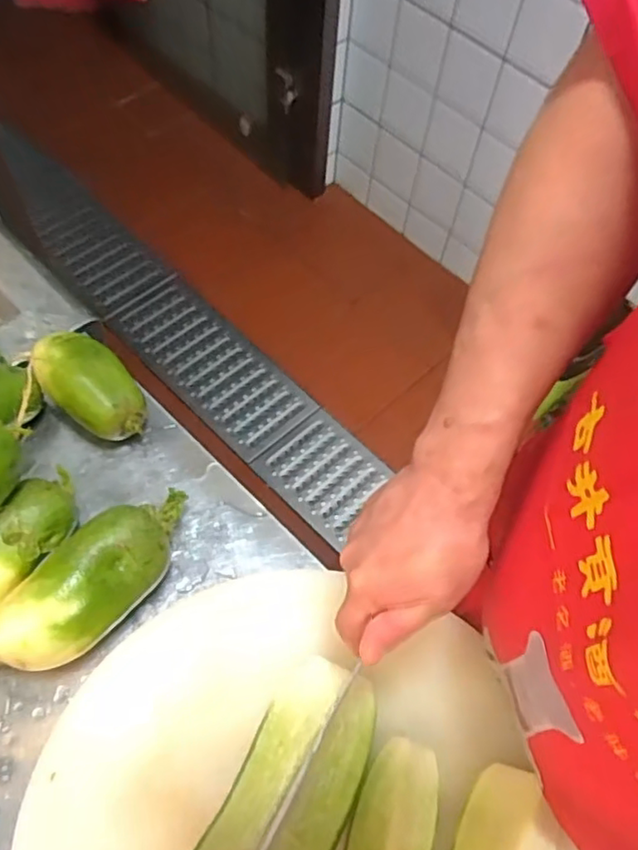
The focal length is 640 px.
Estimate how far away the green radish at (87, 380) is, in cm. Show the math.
Endpoints: (37, 340), (144, 428)
True size ≈ 13.8 cm
Size in the image = √((144 - 37)² + (428 - 340)²) = 139 px
Distance from the camera = focal length × true size / size in the image = 640 × 13.8 / 139 = 63.5 cm
